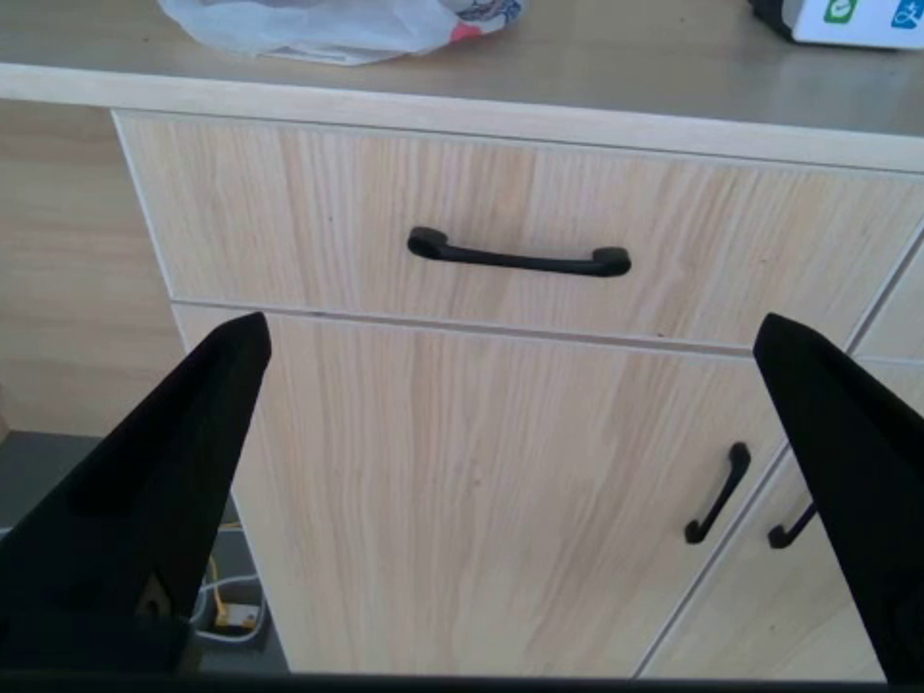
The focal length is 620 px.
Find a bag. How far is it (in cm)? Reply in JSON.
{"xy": [345, 31], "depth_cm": 31.4}
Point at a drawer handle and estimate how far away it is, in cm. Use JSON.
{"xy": [782, 538], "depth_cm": 55.4}
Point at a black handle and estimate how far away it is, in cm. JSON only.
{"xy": [430, 247], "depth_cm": 35.9}
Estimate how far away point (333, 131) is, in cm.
32.9
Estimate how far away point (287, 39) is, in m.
0.324
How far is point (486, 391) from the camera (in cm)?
46.2
